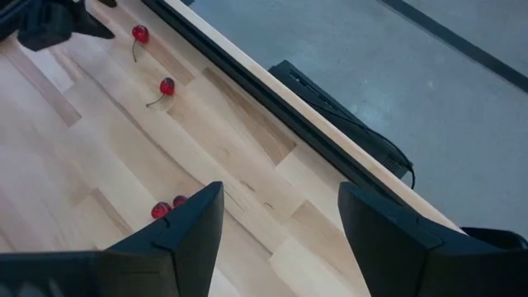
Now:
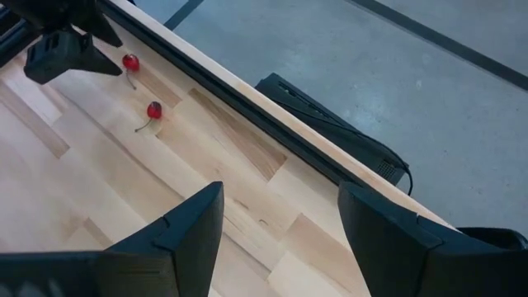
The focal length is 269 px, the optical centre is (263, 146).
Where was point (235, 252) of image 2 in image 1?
[238, 232]
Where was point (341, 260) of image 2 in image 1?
[342, 248]
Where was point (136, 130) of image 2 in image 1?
[148, 105]
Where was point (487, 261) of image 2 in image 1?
on the gripper
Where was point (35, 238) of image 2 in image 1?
[43, 203]
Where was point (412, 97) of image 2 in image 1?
[421, 97]
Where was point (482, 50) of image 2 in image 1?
[497, 55]
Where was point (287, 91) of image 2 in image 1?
[298, 80]
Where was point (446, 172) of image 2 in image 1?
[447, 175]
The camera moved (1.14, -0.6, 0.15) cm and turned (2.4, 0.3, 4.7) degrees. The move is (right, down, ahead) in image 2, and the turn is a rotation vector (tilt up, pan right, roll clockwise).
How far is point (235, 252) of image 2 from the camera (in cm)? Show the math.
Same point in image 1: (238, 232)
Lens distortion: small
With the camera's turn undone = (238, 232) rotated by (-2.4, -0.3, -4.7) degrees = (244, 246)
Parallax in x = 244 - 235 = 9 px, too small to triangulate
Depth by eye ≈ 31.7 cm
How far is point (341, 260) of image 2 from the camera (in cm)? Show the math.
Same point in image 1: (342, 248)
Lens distortion: small
With the camera's turn undone = (342, 248) rotated by (-2.4, -0.3, -4.7) degrees = (350, 254)
Parallax in x = 350 - 341 = 9 px, too small to triangulate
Depth by eye ≈ 30.7 cm
